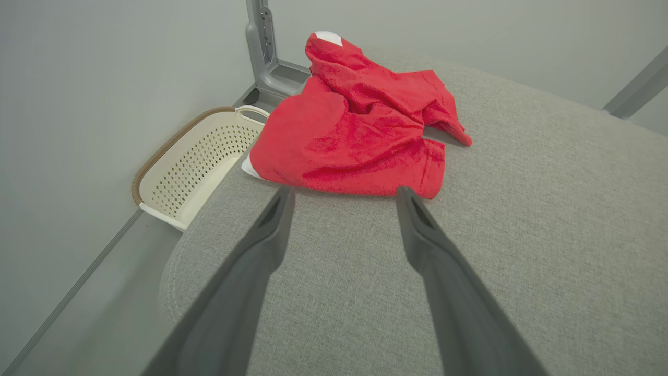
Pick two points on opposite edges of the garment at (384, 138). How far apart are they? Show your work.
Physical size ~ 17.7 cm
Endpoints: (283, 101), (444, 161)
Size in pixels = sqrt((444 - 283)**2 + (161 - 101)**2) = 172 px
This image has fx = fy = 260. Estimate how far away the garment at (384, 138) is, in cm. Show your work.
Distance = focal length * physical size / size in pixels = 260 * 17.7 / 172 = 26.8 cm
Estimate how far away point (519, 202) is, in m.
0.250
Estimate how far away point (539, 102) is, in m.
0.363
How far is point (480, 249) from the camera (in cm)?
22.2
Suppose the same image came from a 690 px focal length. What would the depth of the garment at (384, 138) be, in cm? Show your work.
Distance = focal length * physical size / size in pixels = 690 * 17.7 / 172 = 71.0 cm
